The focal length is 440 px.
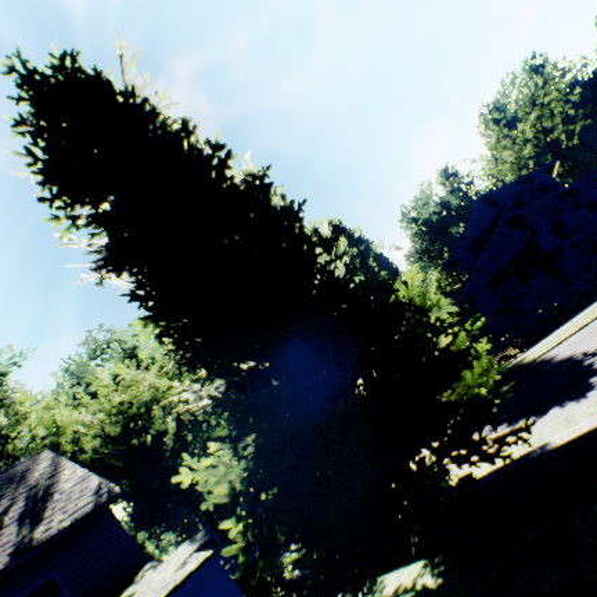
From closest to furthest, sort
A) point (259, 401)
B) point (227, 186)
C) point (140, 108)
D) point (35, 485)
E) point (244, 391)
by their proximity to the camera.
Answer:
point (259, 401) → point (227, 186) → point (244, 391) → point (140, 108) → point (35, 485)

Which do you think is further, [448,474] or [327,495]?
[448,474]

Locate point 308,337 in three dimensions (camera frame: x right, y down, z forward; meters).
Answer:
(0.23, 0.73, 8.25)

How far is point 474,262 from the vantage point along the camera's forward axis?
121ft

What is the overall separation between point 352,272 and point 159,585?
9.17 metres

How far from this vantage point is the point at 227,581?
11132 millimetres

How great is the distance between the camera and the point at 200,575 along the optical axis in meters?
10.9

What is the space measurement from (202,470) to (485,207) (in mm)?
33789

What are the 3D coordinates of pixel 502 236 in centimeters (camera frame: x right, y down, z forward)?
(1292, -390, 2665)

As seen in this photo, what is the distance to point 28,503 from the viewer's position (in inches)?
653

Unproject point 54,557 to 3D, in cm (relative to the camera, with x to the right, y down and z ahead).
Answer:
(-727, 788, 1429)

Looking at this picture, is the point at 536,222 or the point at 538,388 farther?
the point at 536,222

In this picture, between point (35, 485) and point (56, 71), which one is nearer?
point (56, 71)

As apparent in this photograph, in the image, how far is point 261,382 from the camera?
1051 centimetres

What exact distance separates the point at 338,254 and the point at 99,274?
19967 millimetres

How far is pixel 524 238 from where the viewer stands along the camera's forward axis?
26.0m

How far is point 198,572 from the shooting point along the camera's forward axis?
36.0 feet

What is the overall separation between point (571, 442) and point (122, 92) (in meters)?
12.8

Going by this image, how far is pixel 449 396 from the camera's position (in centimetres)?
958

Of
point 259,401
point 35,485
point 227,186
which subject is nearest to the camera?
point 259,401

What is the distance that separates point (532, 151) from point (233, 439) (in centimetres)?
6719

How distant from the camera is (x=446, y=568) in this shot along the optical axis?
29.6ft

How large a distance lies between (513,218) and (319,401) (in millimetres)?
22470
